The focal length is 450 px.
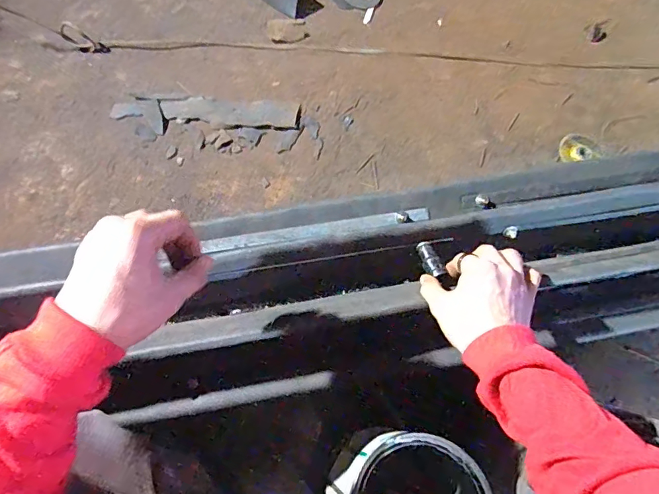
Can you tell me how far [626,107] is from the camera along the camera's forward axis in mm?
966

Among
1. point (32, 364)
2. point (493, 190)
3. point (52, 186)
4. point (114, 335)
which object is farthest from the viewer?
point (52, 186)

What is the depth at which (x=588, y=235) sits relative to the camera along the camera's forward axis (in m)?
0.602

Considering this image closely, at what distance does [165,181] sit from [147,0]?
1.618ft

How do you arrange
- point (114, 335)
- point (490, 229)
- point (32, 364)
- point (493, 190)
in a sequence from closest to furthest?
point (32, 364), point (114, 335), point (490, 229), point (493, 190)

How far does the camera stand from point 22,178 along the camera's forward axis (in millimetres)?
807

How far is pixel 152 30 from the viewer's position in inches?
38.11

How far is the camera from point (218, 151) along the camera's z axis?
0.864 m

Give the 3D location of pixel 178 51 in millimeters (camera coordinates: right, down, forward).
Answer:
(-336, -436, 959)

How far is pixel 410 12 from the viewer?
102.4 centimetres

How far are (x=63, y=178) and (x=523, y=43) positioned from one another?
3.421 feet

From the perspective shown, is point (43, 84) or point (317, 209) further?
point (43, 84)

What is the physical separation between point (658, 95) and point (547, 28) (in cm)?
28.3

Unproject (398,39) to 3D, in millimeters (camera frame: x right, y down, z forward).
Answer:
(152, -464, 996)

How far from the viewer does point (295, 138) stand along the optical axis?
0.890 metres

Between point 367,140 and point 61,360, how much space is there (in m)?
0.754

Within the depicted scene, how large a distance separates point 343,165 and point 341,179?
31 mm

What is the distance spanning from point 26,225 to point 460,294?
75.0 centimetres

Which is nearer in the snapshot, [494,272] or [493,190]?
[494,272]

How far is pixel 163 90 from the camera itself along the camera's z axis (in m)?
0.899

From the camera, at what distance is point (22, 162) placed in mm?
828

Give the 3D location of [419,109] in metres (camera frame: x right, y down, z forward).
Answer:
(0.189, -0.292, 0.953)

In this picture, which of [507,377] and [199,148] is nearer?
[507,377]
